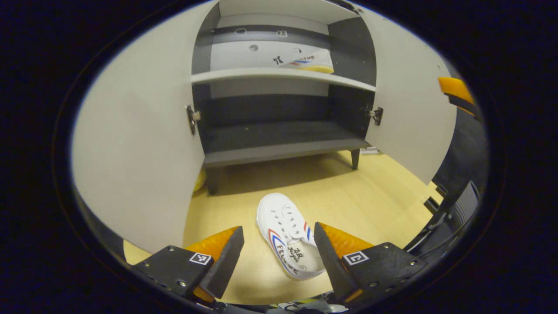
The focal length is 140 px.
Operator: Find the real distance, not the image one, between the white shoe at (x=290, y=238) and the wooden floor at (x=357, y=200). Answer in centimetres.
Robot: 23.8 centimetres
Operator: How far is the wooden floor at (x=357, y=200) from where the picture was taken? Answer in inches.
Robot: 13.1 inches
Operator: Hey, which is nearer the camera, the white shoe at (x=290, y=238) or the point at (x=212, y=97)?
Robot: The white shoe at (x=290, y=238)
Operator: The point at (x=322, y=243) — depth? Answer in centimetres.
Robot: 10.5 centimetres
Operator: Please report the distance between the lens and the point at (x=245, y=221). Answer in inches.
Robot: 11.3 inches
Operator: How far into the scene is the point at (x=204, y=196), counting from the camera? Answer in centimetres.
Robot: 35.1 centimetres
